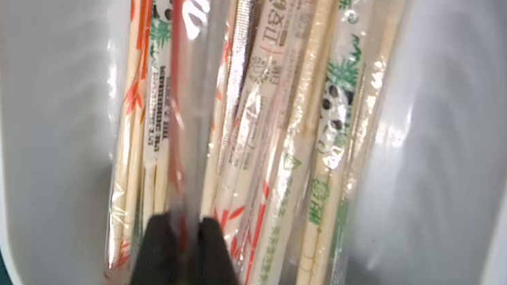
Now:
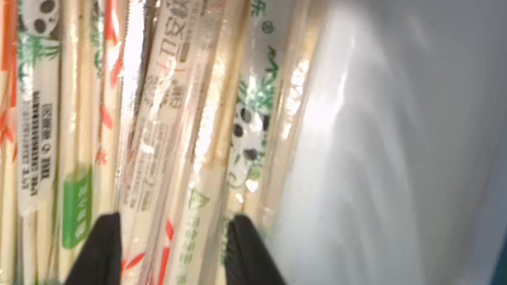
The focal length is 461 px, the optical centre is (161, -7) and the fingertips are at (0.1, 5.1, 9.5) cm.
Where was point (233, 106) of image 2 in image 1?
[323, 84]
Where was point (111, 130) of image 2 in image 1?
[220, 100]
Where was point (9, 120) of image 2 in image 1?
[140, 89]
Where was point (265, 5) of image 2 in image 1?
[351, 1]
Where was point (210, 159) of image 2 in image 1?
[302, 129]
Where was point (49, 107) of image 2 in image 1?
[171, 79]
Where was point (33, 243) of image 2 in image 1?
[152, 192]
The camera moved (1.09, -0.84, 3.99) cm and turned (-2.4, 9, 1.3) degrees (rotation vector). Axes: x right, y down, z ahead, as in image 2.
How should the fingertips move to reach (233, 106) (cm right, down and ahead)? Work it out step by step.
Same point in image 1: (323, 84)
Lens distortion: small
With the camera's turn undone = (323, 84) rotated by (2.4, -9, -1.3) degrees = (246, 58)
Parallax in y = 58 - 106 = -48 px
Pixels from centre = 58 - (-7) = 65 px
Depth = (focal length * move down - pixels from centre * move ahead) / parallax = (461 * (-0.84) - 65 * 3.99) / (-48) = (-387.24 - 259.35) / (-48) = -646.59 / (-48) = 13.5 cm
Right of the camera: about 2.1 cm
Down from the camera: about 3.1 cm
From the fingertips = (right, down, depth) - fingertips = (2.1, 3.1, 13.5) - (0.1, 5.1, 9.5) = (2.0, -2.0, 4.0) cm
Between the fingers? no
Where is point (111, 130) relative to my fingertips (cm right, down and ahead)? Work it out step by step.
Same point in image 1: (220, 100)
Lens distortion: small
With the camera's turn undone = (220, 100) rotated by (2.4, -9, -1.3) degrees = (149, 79)
Parallax in y = 79 - 130 = -51 px
Pixels from centre = 79 - (-7) = 86 px
Depth = (focal length * move down - pixels from centre * move ahead) / parallax = (461 * (-0.84) - 86 * 3.99) / (-51) = (-387.24 - 343.14) / (-51) = -730.38 / (-51) = 14.3 cm
Right of the camera: about -1.6 cm
Down from the camera: about 4.0 cm
From the fingertips = (right, down, depth) - fingertips = (-1.6, 4.0, 14.3) - (0.1, 5.1, 9.5) = (-1.7, -1.1, 4.8) cm
Between the fingers? no
